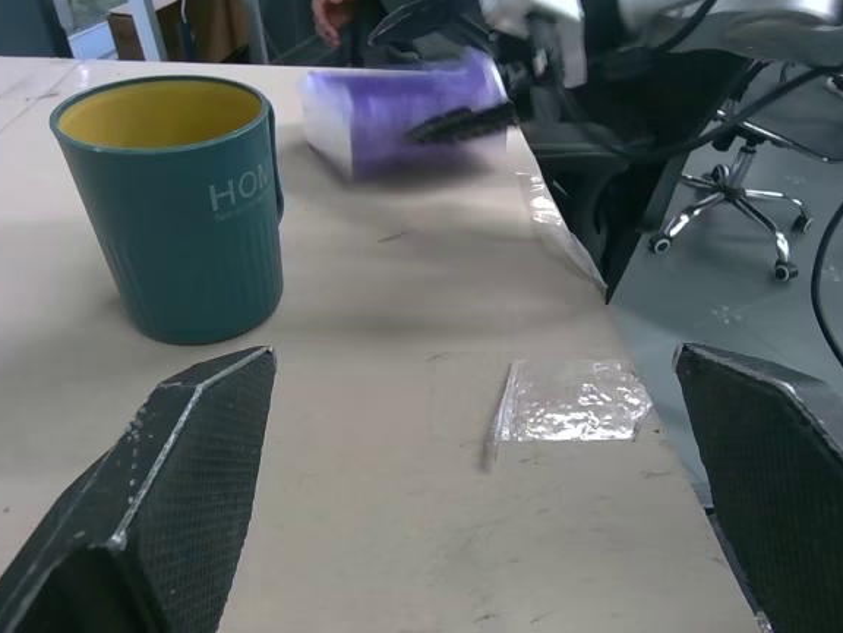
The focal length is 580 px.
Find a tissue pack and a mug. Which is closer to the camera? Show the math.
Tissue pack: pixel (403, 115), depth ≈ 37.1 cm
Mug: pixel (179, 205), depth ≈ 22.4 cm
Compare the depths: 22.4 < 37.1
Closer to the camera: mug
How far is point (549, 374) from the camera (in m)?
0.253
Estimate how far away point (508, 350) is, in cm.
26.3
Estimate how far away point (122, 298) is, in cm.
26.4
